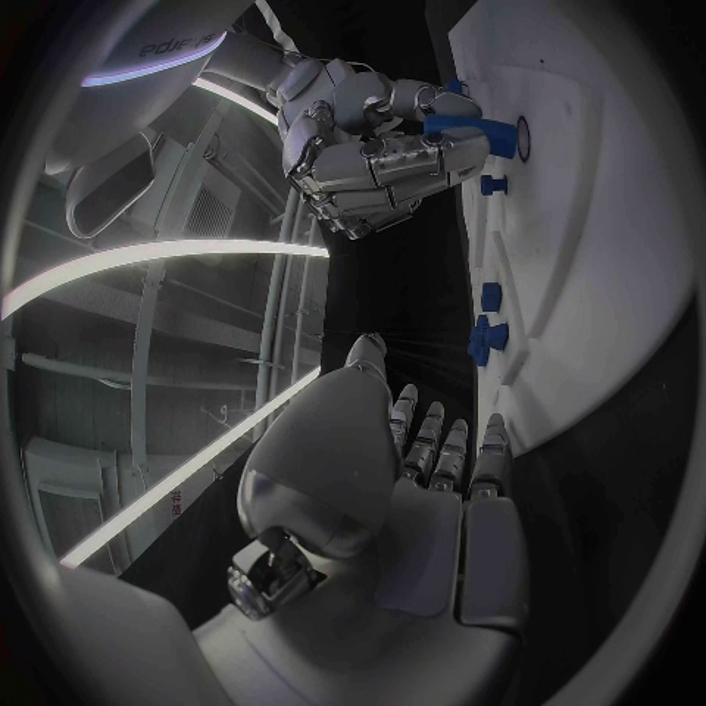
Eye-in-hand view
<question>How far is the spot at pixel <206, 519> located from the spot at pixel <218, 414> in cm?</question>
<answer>Roughly 174.9 cm in a straight line.</answer>
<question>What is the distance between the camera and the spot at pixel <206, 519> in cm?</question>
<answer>65.2 cm or so.</answer>
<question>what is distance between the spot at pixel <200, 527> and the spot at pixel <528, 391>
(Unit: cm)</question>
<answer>Approximately 112.7 cm.</answer>
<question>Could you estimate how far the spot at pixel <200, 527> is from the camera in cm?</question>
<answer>Approximately 61.3 cm.</answer>
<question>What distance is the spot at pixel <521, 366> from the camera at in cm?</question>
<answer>The spot at pixel <521, 366> sits about 10.7 cm away.</answer>
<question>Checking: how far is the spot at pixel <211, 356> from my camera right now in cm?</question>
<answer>That's 192.8 cm.</answer>
